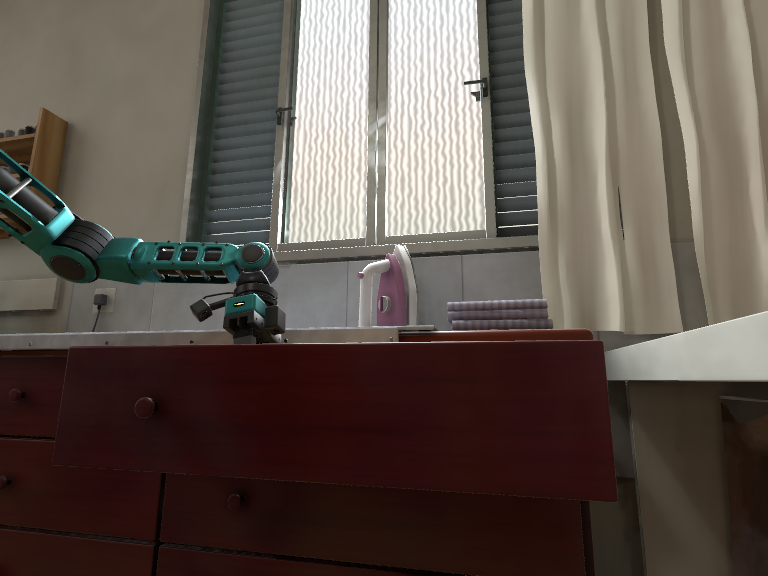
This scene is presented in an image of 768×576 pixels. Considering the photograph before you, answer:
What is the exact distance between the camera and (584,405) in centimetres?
47.0

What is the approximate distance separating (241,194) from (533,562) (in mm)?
1331

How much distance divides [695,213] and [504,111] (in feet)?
2.007

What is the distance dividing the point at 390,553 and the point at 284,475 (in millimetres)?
292

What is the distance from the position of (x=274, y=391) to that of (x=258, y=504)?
337mm

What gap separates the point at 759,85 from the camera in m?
1.113

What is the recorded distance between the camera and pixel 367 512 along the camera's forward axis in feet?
2.378

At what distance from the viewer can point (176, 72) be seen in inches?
63.66

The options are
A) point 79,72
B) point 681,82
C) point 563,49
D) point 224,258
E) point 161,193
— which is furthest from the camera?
point 79,72

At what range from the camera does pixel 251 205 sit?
1501 millimetres

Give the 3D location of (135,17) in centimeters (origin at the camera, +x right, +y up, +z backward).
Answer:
(-96.4, 104.9, -172.3)

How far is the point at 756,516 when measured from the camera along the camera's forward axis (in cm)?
77.6

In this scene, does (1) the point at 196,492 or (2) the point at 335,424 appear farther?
(1) the point at 196,492

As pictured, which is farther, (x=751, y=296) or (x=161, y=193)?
(x=161, y=193)

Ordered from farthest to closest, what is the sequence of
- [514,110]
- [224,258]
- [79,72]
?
[79,72]
[514,110]
[224,258]

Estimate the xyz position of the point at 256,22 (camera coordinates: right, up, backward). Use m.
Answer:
(-0.472, 0.982, -1.644)

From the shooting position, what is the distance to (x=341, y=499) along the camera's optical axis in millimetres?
739

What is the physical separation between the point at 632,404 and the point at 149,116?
1755 mm

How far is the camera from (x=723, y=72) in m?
1.082

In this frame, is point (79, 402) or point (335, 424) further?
point (79, 402)

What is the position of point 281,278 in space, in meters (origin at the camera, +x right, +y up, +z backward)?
(-0.310, 0.029, -1.344)

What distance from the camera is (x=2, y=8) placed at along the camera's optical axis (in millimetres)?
1928

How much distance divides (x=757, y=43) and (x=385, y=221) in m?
1.058
